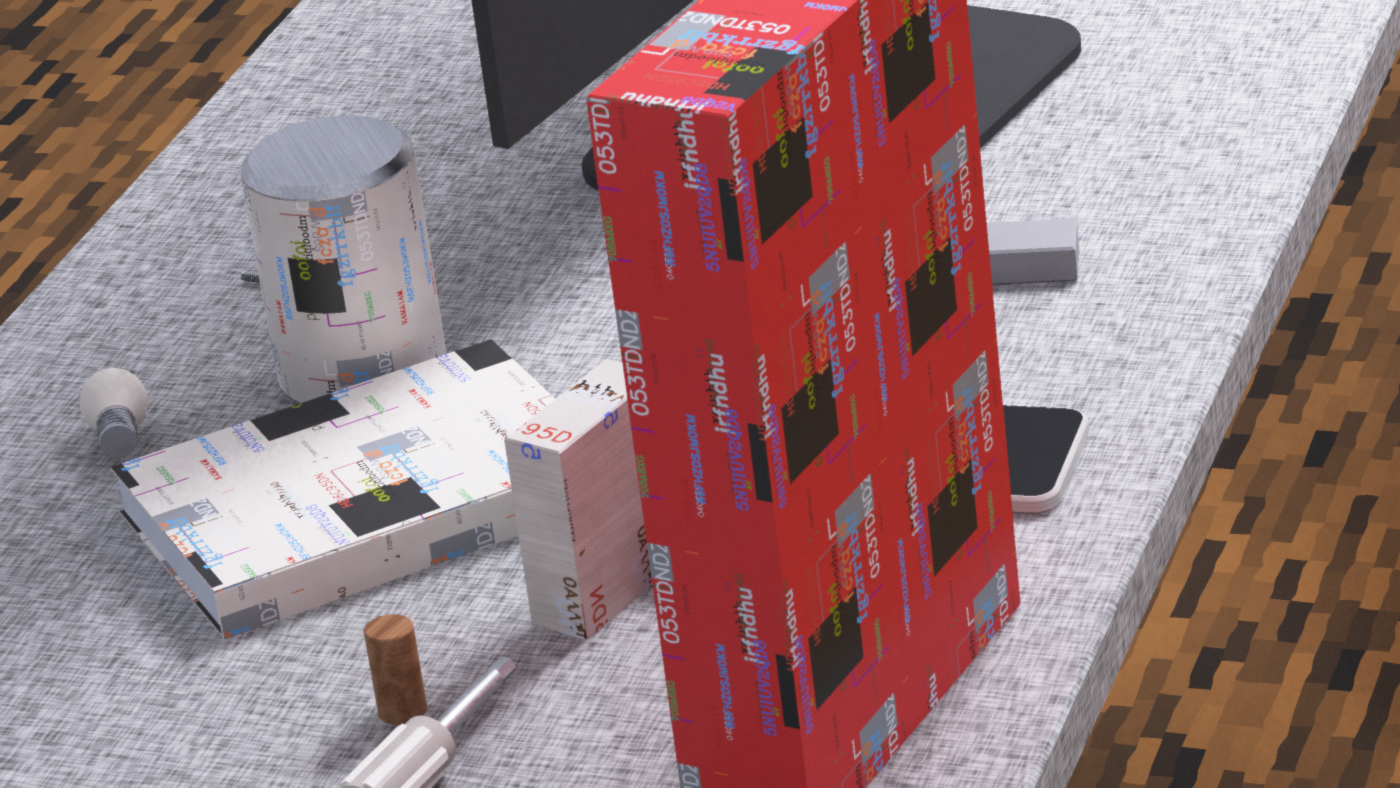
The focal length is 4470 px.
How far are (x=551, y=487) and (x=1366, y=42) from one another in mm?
593

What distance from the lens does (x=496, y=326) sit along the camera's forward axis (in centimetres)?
197.3

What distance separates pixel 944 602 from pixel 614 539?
147 millimetres

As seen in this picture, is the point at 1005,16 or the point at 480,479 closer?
the point at 480,479

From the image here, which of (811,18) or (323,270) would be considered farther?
(323,270)

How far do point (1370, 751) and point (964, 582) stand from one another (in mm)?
1588

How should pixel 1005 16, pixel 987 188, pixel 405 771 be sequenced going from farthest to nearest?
pixel 1005 16 > pixel 987 188 > pixel 405 771

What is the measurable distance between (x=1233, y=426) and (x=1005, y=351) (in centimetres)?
175.0

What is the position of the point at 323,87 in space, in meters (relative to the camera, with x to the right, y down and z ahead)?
(-0.186, -0.151, 2.209)

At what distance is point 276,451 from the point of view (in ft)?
6.07

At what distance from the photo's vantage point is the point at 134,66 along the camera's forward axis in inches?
176.26

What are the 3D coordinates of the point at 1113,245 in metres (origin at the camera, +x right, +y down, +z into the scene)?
(0.183, -0.066, 1.975)

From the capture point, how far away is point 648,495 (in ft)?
5.11

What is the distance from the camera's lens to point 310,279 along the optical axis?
1.88 m

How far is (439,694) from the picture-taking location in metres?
1.72

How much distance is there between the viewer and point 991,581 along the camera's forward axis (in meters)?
1.70

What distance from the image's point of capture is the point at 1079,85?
2118 millimetres
